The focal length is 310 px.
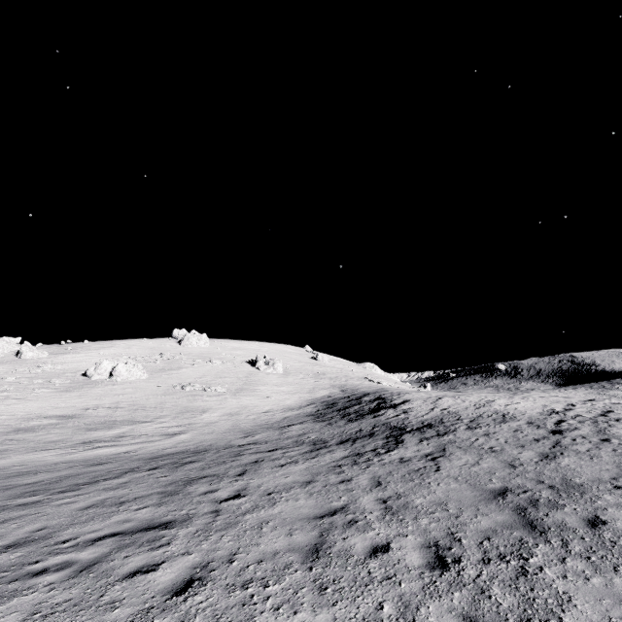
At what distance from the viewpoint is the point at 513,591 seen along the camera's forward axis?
4.30 meters

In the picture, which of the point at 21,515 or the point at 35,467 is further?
the point at 35,467

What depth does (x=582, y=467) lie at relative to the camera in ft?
28.4

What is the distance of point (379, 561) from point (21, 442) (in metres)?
25.3

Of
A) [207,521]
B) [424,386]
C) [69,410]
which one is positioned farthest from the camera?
[424,386]

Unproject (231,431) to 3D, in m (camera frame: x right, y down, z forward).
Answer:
(-5.71, 8.72, 22.42)

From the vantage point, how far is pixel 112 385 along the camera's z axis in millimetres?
38938

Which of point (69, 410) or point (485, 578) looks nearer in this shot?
point (485, 578)

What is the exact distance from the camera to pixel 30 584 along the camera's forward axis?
16.8 feet

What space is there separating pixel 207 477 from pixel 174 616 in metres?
7.20

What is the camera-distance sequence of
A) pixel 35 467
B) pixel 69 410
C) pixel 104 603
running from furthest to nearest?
pixel 69 410 > pixel 35 467 > pixel 104 603

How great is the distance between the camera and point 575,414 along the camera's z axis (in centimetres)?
1570

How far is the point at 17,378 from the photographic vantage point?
39125 mm

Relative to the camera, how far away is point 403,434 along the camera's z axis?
602 inches

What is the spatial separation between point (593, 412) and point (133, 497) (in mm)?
20804

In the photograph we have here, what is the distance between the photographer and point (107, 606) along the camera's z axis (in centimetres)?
449

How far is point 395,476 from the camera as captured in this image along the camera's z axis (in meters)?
9.54

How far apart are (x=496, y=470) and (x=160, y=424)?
25.4m

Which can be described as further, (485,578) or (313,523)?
(313,523)

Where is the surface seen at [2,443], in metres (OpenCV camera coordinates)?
(-19.60, 8.42, 19.75)

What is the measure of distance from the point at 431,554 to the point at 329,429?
14965mm

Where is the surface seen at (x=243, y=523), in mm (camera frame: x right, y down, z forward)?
(-1529, 4806, 7039)

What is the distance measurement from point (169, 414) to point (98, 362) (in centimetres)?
2976
